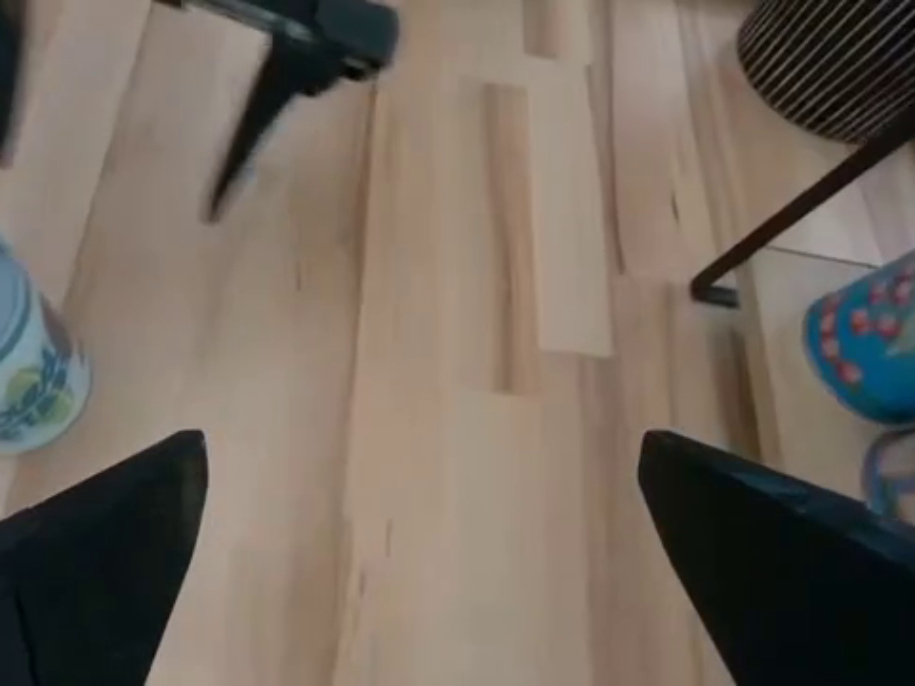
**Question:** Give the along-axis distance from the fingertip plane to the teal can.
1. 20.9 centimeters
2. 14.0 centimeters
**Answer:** 2

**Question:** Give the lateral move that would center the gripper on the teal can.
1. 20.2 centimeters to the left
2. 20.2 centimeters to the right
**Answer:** 2

